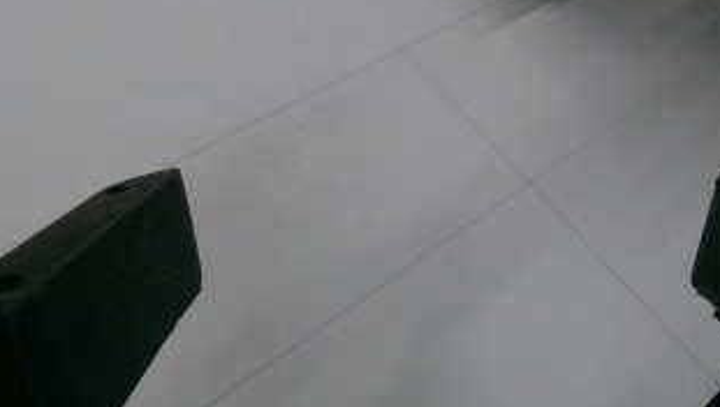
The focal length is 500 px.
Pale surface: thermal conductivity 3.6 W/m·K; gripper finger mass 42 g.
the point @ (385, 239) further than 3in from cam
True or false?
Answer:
true
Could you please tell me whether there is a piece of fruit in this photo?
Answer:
No, there is no fruit in the photo.
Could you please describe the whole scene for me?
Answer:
The view is of a pale grey, mostly bare surface marked with thin, dark straight lines that meet at angles. A dark, blocky gripper finger with holes in it enters from the left, and part of another dark finger shows at the right edge. The upper right corner is darker and blurry.
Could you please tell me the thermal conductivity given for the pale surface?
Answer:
3.6 W/m·K
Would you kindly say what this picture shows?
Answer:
It shows a plain pale grey surface crossed by thin straight lines, with dark gripper fingers at the left and right edges.
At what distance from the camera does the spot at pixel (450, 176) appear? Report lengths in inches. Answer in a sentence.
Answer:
The distance between the lens and the spot at pixel (450, 176) is 8.4in.
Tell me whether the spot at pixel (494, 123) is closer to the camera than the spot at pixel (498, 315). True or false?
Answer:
false
